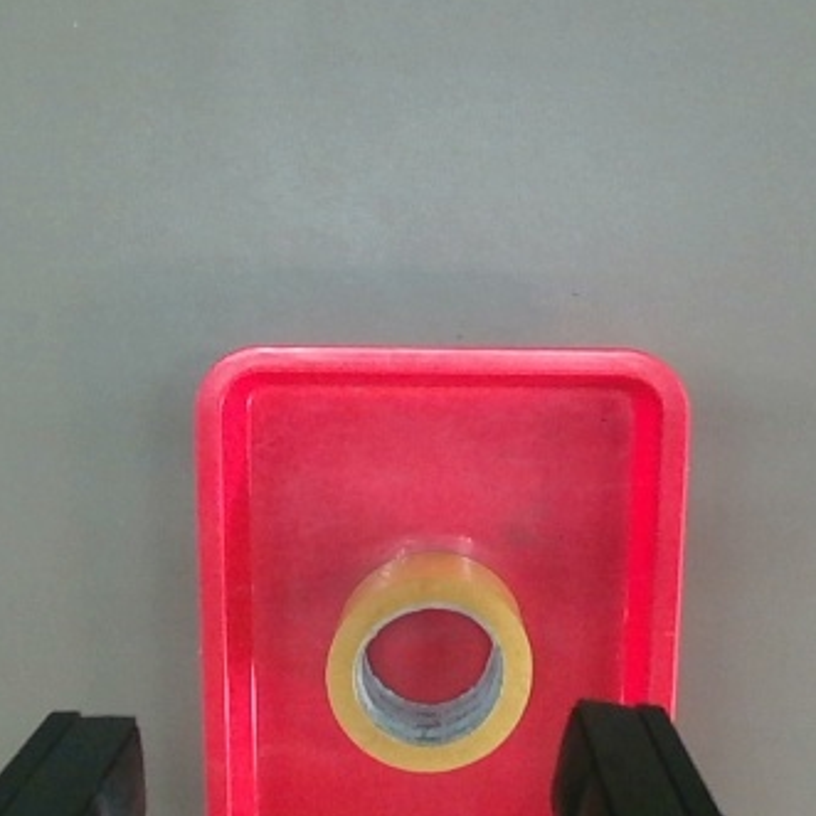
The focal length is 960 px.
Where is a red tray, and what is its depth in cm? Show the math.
Position in the image: (536, 464)
Opposite edges: (203, 631), (677, 635)
Span in pixels = √((677 - 203)² + (635 - 631)²) = 474 px
True span ≈ 26.5 cm
Distance = focal length · true span / span in pixels = 960 · 26.5 / 474 = 53.7 cm
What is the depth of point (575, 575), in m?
0.557
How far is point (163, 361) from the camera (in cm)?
54.5
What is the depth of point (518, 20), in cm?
51.6
